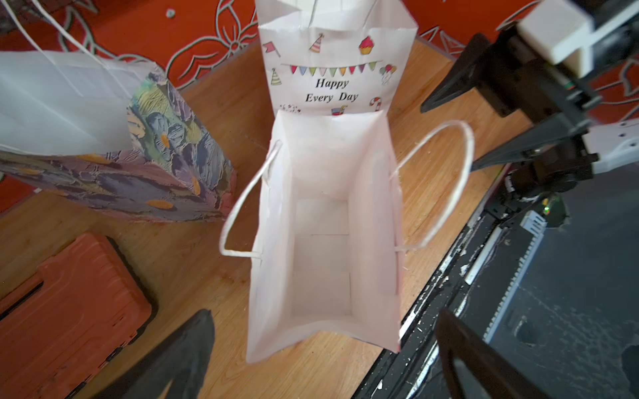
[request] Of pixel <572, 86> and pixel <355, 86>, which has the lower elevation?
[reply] Pixel <355, 86>.
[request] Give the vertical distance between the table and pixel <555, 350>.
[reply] 0.0 centimetres.
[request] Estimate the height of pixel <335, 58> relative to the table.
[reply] 22.7 centimetres.
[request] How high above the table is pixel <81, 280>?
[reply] 5.5 centimetres.
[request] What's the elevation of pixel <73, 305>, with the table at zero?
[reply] 5.5 centimetres.
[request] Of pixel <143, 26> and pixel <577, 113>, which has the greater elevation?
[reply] Pixel <577, 113>.
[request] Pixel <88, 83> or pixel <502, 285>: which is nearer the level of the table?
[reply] Pixel <502, 285>.
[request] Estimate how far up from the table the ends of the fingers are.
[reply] 34.5 centimetres.
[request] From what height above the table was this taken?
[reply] 45.3 centimetres.
